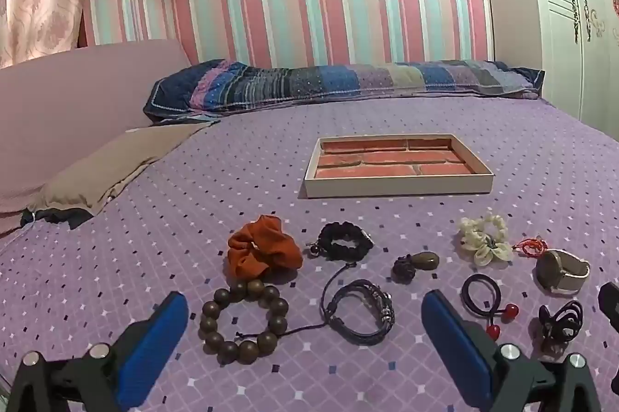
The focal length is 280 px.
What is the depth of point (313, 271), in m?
0.328
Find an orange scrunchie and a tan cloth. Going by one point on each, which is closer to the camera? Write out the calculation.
Orange scrunchie: at (274, 250), depth ≈ 30.5 cm
Tan cloth: at (95, 179), depth ≈ 66.0 cm
Depths: 30.5 < 66.0
Answer: orange scrunchie
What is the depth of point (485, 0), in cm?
131.6
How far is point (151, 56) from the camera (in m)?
1.363
